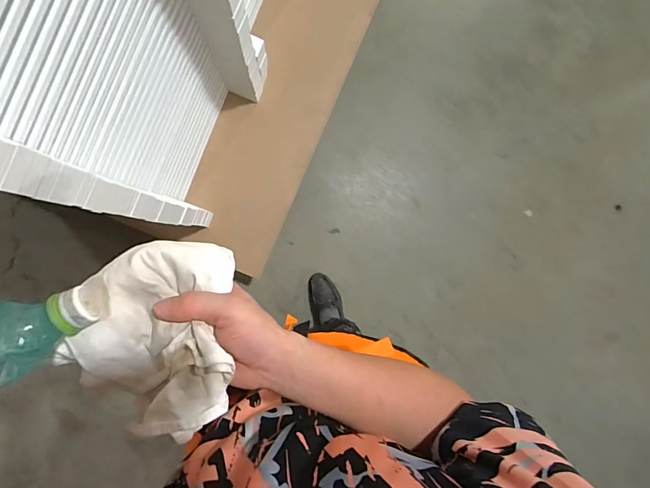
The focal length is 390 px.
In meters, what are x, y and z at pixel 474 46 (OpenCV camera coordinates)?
(0.532, -0.701, 1.410)

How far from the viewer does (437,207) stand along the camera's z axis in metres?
1.494

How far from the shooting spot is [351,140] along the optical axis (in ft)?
4.466

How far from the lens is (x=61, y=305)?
0.286m

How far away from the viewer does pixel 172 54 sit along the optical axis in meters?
0.792

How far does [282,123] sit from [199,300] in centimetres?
98.8

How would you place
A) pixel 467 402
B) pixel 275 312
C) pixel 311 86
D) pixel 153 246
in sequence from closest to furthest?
pixel 153 246 → pixel 467 402 → pixel 311 86 → pixel 275 312

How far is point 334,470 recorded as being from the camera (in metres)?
0.303

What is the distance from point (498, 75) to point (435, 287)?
78.8 cm

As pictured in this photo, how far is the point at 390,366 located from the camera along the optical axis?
36.9cm

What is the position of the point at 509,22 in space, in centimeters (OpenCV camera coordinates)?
(62.8, -75.3, 134.9)

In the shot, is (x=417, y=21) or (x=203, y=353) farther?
(x=417, y=21)

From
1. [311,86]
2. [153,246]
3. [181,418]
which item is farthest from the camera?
[311,86]

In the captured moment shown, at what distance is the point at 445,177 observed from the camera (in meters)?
1.466

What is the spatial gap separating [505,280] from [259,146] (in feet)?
3.150

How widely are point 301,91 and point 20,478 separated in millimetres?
1494

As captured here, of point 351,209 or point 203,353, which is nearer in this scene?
point 203,353

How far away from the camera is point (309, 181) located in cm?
134.4

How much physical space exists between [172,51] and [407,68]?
38.06 inches

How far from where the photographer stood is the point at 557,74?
4.398ft

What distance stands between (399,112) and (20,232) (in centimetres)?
135.6

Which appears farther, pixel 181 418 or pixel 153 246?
pixel 153 246

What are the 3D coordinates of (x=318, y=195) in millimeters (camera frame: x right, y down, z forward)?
(-23, -163, 1347)
